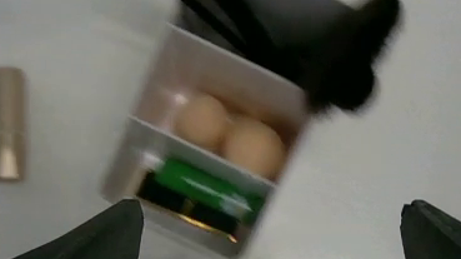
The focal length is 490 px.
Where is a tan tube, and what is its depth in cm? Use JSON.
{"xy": [9, 83], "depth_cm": 33.8}
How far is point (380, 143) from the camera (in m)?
0.39
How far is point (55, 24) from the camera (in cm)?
36.8
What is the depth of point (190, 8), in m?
0.27
